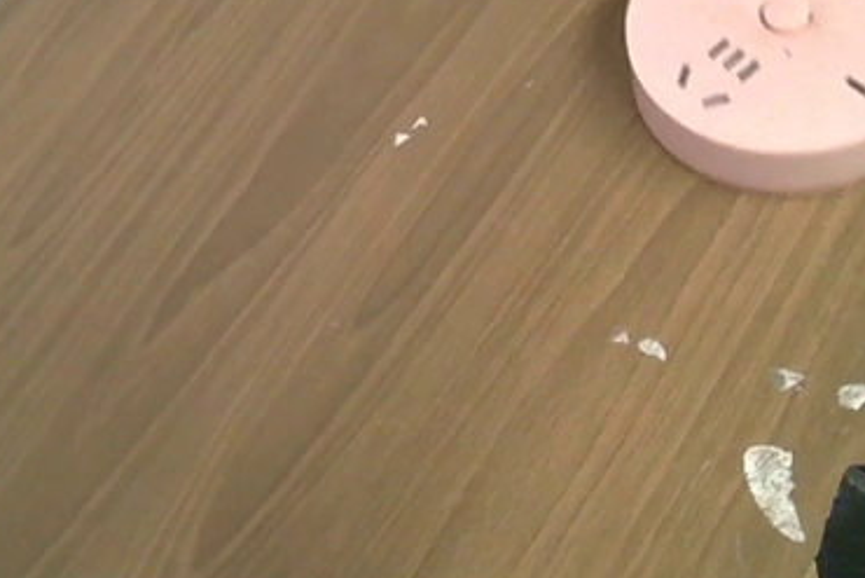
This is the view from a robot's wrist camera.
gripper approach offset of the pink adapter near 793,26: 20.7 cm
